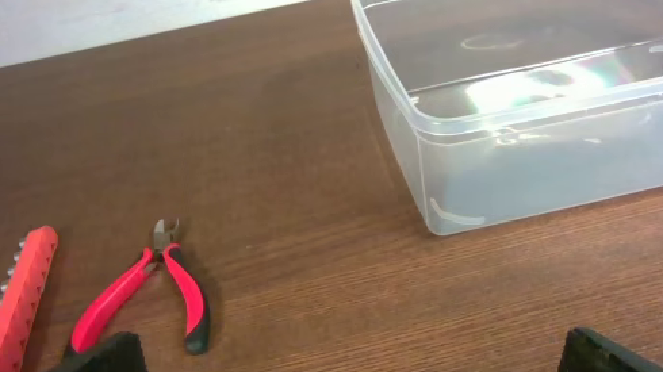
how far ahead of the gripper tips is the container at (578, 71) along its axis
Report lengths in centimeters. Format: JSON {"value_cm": 32.6}
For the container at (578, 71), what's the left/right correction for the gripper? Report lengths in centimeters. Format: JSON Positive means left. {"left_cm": -19.7}
